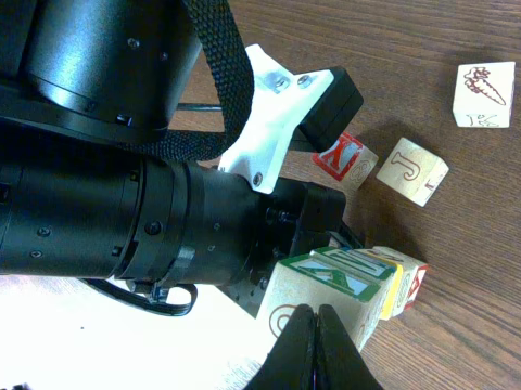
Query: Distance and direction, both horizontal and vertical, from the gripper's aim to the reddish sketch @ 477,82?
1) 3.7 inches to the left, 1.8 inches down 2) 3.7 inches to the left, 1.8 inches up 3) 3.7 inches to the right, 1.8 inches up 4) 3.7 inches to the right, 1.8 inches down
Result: 3
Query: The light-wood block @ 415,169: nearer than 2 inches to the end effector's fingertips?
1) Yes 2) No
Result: 2
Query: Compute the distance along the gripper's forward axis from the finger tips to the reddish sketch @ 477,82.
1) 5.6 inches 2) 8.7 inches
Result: 1
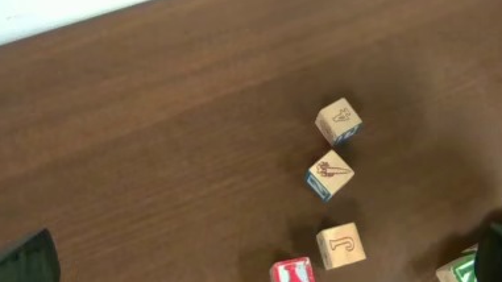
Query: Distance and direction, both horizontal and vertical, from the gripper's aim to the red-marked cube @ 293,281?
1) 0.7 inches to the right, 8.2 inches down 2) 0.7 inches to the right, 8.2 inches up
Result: 1
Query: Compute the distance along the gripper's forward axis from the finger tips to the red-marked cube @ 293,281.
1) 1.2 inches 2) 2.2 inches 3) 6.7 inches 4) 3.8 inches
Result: 3
